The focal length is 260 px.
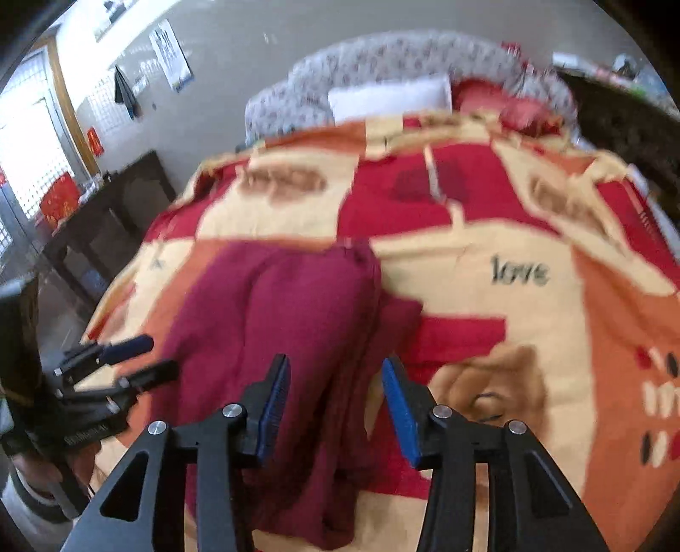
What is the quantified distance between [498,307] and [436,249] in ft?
0.26

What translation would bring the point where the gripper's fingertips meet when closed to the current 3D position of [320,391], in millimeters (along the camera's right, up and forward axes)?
(-10, -20, 13)

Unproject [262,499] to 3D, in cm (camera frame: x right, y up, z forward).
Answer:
(-4.3, -12.1, 11.2)

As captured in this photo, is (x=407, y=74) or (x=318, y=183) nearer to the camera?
(x=318, y=183)

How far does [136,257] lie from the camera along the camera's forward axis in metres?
0.47

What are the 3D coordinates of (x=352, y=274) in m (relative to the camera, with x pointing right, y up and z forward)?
(0.012, 0.013, 0.181)

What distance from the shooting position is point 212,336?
0.18 m

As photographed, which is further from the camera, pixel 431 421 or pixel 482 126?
pixel 482 126

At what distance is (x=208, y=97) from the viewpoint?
1010 millimetres

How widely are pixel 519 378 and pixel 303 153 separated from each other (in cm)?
50.5

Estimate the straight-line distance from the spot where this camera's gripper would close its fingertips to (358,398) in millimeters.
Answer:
39

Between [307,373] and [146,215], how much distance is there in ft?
7.37

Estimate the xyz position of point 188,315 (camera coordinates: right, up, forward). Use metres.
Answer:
(-0.126, -0.019, 0.198)

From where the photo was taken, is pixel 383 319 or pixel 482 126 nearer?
pixel 383 319

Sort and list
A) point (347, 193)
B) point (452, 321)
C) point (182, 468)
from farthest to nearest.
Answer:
point (347, 193)
point (452, 321)
point (182, 468)

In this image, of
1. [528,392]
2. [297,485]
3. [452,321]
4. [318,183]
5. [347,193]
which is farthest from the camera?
[318,183]

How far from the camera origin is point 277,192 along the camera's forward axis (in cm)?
38.3

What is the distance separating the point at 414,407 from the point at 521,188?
1.230ft

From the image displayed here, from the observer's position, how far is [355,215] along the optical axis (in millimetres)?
296

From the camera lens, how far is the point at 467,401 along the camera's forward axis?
157 mm

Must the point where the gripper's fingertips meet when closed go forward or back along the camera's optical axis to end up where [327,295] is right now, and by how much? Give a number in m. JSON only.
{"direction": "forward", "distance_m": 0.042}

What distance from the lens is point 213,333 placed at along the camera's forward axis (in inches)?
7.25

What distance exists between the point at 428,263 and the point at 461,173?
0.639 ft

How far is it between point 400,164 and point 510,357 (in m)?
0.37

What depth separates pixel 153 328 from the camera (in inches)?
11.72

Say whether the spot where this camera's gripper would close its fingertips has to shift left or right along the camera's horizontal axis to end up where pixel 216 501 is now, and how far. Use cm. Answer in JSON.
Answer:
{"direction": "left", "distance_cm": 2.8}

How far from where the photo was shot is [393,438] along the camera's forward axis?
158 mm
